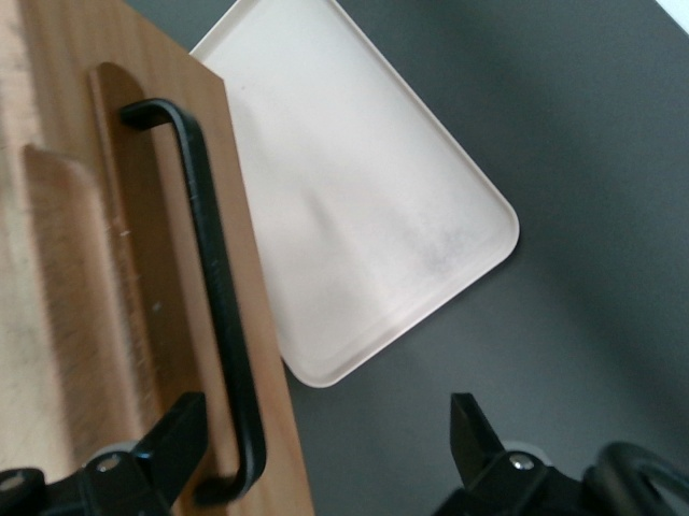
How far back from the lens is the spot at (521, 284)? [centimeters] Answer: About 37.7 cm
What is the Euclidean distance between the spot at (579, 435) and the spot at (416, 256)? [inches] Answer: About 8.5 in
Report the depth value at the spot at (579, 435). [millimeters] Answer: About 367 mm
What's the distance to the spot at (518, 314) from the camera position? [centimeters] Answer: About 37.8 cm
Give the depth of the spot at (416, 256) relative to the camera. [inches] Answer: About 15.8 in
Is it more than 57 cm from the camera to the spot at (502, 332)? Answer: No
